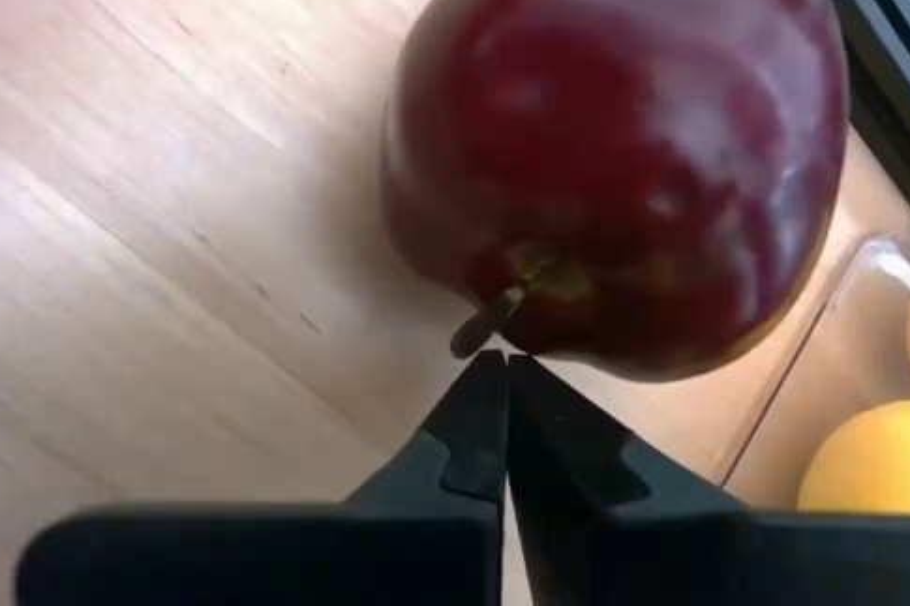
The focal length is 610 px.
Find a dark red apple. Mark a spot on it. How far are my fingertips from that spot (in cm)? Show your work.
Where the fingertips would meet: at (516, 373), depth ≈ 10.9 cm
Dark red apple: at (620, 137), depth ≈ 7.8 cm
Ahead = object depth - fingertip depth = 7.8 - 10.9 = -3.1 cm
Right of the fingertips ≈ 1.0 cm
Down from the fingertips ≈ -3.5 cm
Distance = sqrt(ahead^2 + right^2 + down^2) = sqrt((-3.1)^2 + 1.0^2 + (-3.5)^2) = 4.8 cm
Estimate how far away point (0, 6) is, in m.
0.100
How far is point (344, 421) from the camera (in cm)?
11.9
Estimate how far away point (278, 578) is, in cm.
3.6
